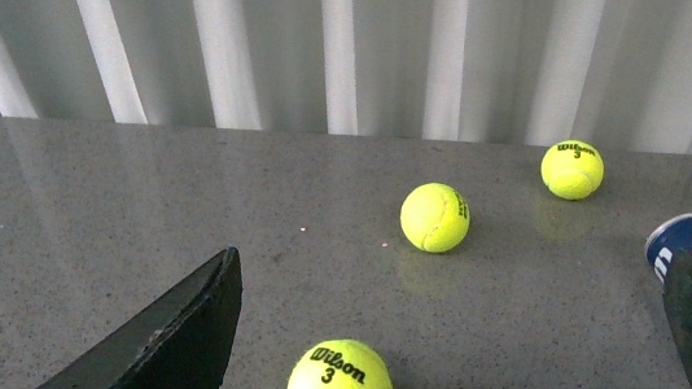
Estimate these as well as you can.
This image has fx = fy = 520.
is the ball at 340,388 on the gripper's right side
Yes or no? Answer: No.
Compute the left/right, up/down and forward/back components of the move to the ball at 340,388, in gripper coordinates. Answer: 46 mm left, 206 mm down, 125 mm forward.
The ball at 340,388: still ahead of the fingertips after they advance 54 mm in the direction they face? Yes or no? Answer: Yes.
